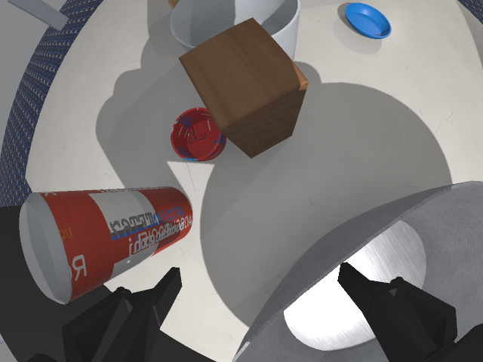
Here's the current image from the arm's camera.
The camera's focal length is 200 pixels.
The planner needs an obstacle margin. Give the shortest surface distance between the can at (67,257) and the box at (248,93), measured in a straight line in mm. 66
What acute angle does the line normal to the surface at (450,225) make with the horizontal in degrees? 18
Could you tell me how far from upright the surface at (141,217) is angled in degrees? 0
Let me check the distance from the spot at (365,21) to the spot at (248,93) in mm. 212
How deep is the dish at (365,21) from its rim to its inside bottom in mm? 11
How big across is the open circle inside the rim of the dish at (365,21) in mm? 52
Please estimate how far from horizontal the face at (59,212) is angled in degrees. 90
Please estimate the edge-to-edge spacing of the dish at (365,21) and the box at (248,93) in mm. 125
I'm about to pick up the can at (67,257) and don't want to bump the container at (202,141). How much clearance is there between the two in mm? 30
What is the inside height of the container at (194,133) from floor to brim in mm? 23
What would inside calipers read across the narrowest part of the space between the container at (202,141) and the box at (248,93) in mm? 5
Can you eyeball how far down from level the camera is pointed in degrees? 80
